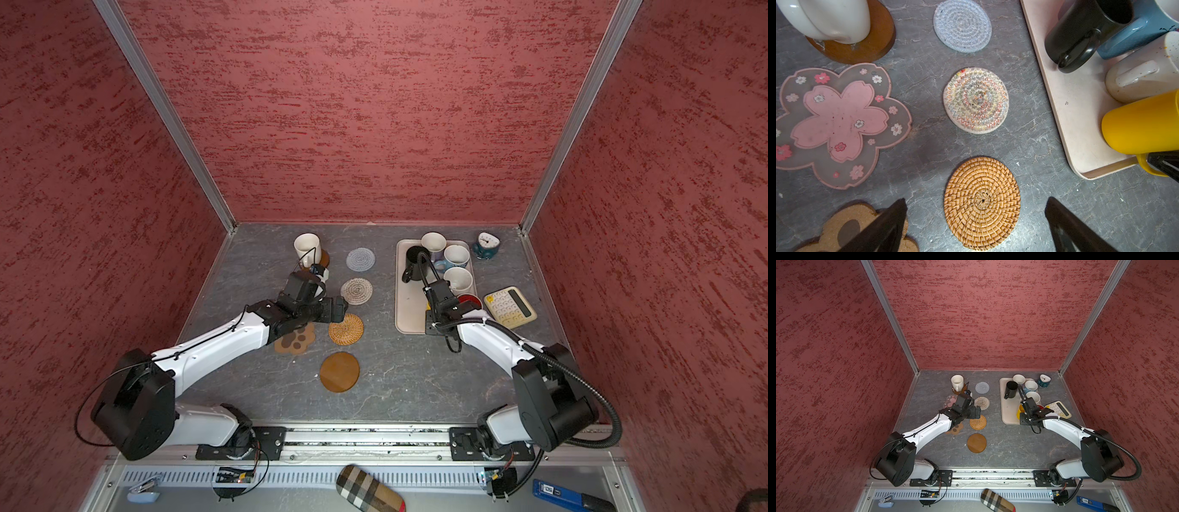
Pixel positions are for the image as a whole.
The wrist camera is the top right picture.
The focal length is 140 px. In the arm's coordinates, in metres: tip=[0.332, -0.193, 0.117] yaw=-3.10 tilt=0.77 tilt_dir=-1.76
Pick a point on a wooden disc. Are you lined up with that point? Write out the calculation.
Wooden disc: pixel (869, 46)
Spot straight below the gripper: (958, 188)
Gap right in the picture ≈ -0.131 m
Gap up in the picture ≈ 0.180 m
Picture right, in the arm's axes = (cos(yaw), sin(yaw)) = (cos(-3.10), sin(-3.10)) = (-0.999, -0.042)
Picture up, in the arm's axes = (-sin(yaw), cos(yaw)) = (0.042, -0.999)
Move = gap right × picture right + gap up × picture up = -0.131 × (-0.999, -0.042) + 0.180 × (0.042, -0.999) = (0.138, -0.174) m
Target = tip + move = (0.332, -0.193) + (0.138, -0.174) = (0.470, -0.367) m
Length of the move = √(0.138² + (-0.174)²) = 0.222 m
Lined up (within 0.02 m)? 0.222 ≥ 0.02, so no
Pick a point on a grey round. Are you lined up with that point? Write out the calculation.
Grey round: pixel (962, 25)
Spot straight below the gripper: (958, 188)
Gap right in the picture ≈ 0.000 m
Gap up in the picture ≈ 0.249 m
Picture right, in the arm's axes = (cos(yaw), sin(yaw)) = (cos(-3.10), sin(-3.10)) = (-0.999, -0.042)
Picture up, in the arm's axes = (-sin(yaw), cos(yaw)) = (0.042, -0.999)
Move = gap right × picture right + gap up × picture up = 0.000 × (-0.999, -0.042) + 0.249 × (0.042, -0.999) = (0.010, -0.249) m
Target = tip + move = (0.332, -0.193) + (0.010, -0.249) = (0.342, -0.442) m
Length of the move = √(0.010² + (-0.249)²) = 0.249 m
Lined up (within 0.02 m)? 0.249 ≥ 0.02, so no
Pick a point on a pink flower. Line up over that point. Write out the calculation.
Pink flower: pixel (839, 122)
Spot straight below the gripper: (958, 188)
Gap right in the picture ≈ -0.152 m
Gap up in the picture ≈ 0.076 m
Picture right, in the arm's axes = (cos(yaw), sin(yaw)) = (cos(-3.10), sin(-3.10)) = (-0.999, -0.042)
Picture up, in the arm's axes = (-sin(yaw), cos(yaw)) = (0.042, -0.999)
Move = gap right × picture right + gap up × picture up = -0.152 × (-0.999, -0.042) + 0.076 × (0.042, -0.999) = (0.155, -0.070) m
Target = tip + move = (0.332, -0.193) + (0.155, -0.070) = (0.487, -0.263) m
Length of the move = √(0.155² + (-0.070)²) = 0.170 m
Lined up to begin with (within 0.02 m)? 0.170 ≥ 0.02, so no
